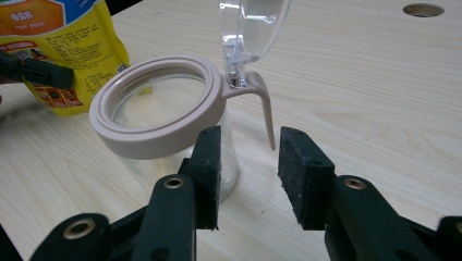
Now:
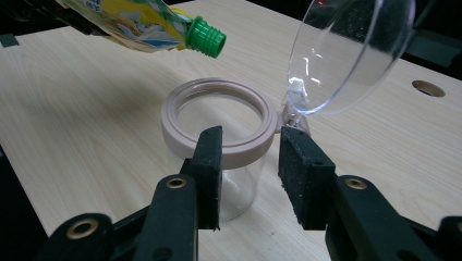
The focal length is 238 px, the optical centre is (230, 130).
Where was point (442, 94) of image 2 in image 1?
[441, 11]
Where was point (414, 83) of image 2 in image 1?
[406, 9]
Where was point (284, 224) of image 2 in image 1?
[275, 199]
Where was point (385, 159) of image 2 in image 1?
[382, 100]
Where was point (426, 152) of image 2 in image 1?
[430, 80]
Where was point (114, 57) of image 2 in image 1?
hidden
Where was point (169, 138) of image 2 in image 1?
[100, 137]
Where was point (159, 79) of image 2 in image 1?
hidden
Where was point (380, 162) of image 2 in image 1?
[377, 105]
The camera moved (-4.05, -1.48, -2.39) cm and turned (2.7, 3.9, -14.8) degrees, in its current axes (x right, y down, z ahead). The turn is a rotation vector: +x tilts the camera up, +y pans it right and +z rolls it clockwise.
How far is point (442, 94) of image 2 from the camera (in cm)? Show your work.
In image 1: (441, 11)
Lens distortion: small
Without the rotation = (441, 11) rotated by (-2.7, -3.9, 14.8) degrees = (431, 82)
Parallax in y = 82 - 94 = -12 px
Pixels from centre = 82 - 130 = -48 px
Depth = (focal length × move down - pixels from centre × move ahead) / parallax = (238 × (-1.48) - (-48) × (-2.39)) / (-12) = (-352.24 - 114.72) / (-12) = -466.96 / (-12) = 38.9 cm
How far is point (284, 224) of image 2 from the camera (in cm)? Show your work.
In image 1: (275, 199)
Lens distortion: small
Without the rotation = (275, 199) rotated by (-2.7, -3.9, 14.8) degrees = (239, 218)
Parallax in x = 239 - 284 = -45 px
Pixels from centre = 239 - 230 = 9 px
Depth = (focal length × move right - pixels from centre × move ahead) / parallax = (238 × (-4.05) - 9 × (-2.39)) / (-45) = (-963.9 - (-21.51)) / (-45) = -942.39 / (-45) = 20.9 cm
